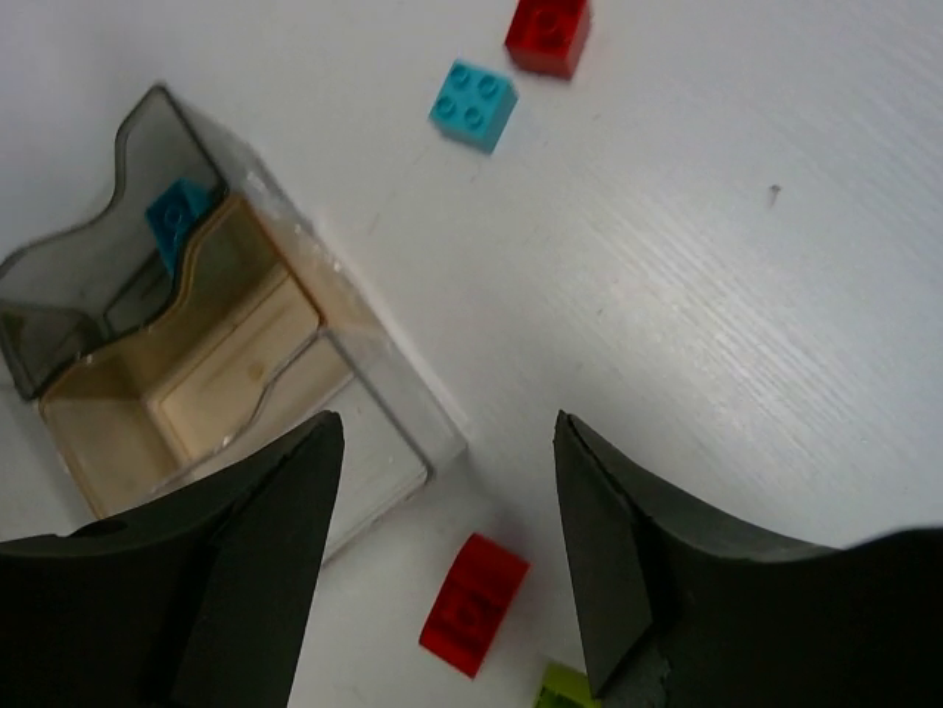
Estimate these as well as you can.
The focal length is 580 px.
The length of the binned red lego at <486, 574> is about 6 cm.
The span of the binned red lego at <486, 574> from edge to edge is 3 cm.
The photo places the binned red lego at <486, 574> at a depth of 27 cm.
